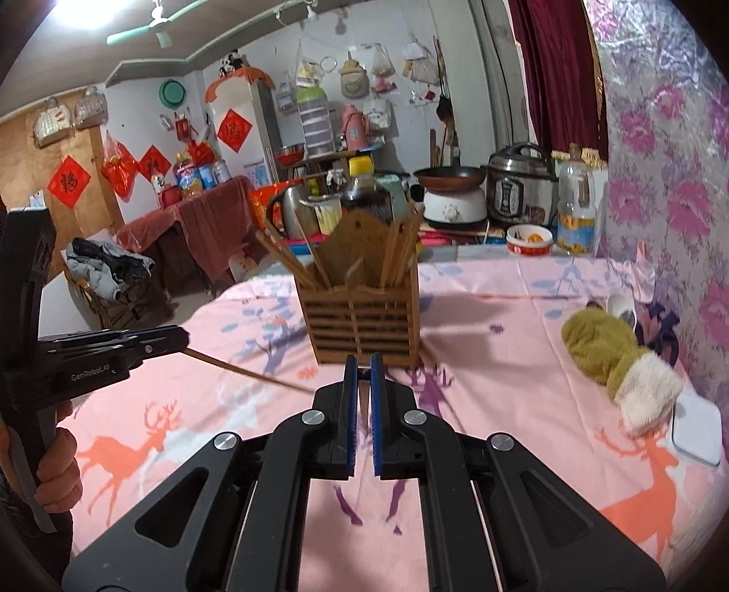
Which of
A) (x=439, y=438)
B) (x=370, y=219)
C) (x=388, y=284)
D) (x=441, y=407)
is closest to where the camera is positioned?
(x=439, y=438)

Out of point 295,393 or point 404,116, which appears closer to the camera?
point 295,393

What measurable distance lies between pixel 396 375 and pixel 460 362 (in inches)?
3.31

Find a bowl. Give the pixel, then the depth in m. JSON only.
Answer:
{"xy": [531, 237], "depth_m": 0.601}

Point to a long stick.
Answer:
(245,372)

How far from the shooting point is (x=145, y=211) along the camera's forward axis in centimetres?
189.9

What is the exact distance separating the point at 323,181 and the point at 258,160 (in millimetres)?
708

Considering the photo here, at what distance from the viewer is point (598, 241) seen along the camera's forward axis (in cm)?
51.0

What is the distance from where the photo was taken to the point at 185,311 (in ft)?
5.880

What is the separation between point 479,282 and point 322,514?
0.468 m

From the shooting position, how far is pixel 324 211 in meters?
1.029

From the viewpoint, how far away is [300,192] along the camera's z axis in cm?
105.6

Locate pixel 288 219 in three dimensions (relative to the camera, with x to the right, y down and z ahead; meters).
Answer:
(-0.314, -0.295, 1.089)

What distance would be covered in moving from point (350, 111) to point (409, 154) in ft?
2.165

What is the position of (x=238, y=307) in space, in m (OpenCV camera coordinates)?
(-0.294, 0.036, 0.606)

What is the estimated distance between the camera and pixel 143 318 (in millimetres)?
1763

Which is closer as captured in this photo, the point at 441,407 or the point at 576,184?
the point at 441,407

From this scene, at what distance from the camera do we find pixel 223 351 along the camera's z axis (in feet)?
1.443

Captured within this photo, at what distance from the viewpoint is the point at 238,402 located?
32.6 centimetres
